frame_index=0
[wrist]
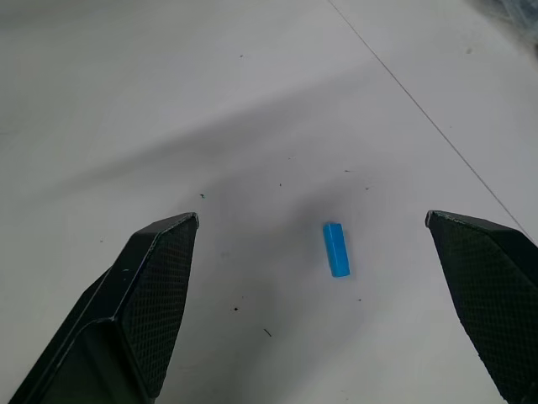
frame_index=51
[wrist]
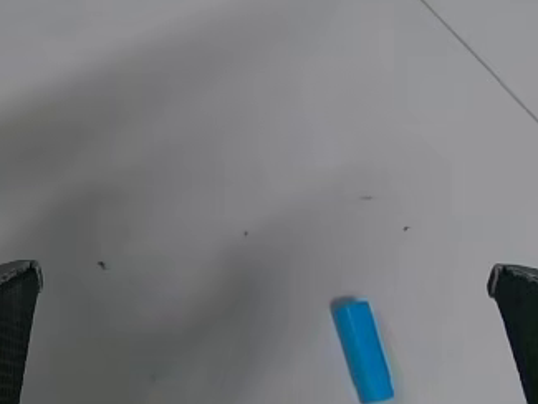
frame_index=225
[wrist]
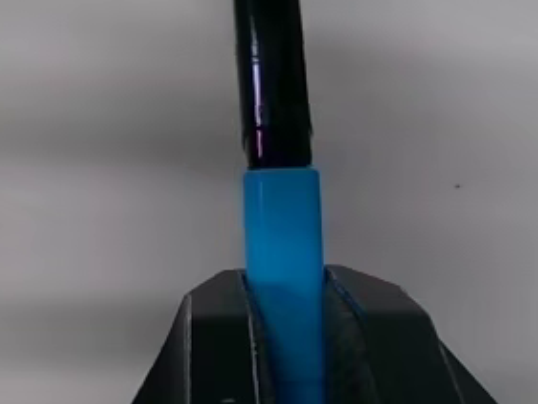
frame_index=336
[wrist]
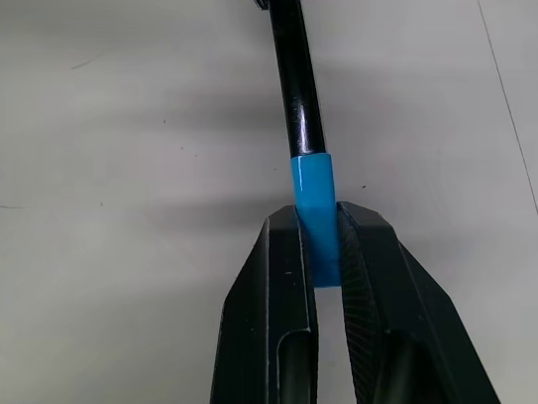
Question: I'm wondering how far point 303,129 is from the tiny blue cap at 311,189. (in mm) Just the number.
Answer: 16

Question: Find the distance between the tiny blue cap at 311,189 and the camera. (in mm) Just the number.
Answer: 94

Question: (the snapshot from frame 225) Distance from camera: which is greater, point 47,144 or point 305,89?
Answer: point 47,144

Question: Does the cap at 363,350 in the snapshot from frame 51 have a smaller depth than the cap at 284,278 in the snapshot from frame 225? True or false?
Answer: False.

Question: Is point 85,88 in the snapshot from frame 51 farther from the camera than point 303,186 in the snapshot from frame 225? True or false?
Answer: True.

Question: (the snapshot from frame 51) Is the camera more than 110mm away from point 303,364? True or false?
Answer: True.

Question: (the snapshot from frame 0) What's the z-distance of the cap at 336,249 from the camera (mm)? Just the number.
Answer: 189

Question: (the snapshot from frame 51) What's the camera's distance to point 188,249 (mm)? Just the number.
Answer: 212

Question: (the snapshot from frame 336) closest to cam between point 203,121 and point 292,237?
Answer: point 292,237

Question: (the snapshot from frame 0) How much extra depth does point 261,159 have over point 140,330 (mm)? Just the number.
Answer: 156

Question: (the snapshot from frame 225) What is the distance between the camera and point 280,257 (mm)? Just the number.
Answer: 93

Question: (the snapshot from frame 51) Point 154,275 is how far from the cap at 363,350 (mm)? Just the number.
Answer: 68

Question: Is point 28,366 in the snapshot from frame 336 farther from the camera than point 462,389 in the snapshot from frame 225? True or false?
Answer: True.

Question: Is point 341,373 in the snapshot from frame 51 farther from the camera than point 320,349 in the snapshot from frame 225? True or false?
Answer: True.

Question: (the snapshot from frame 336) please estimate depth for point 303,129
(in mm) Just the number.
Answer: 98

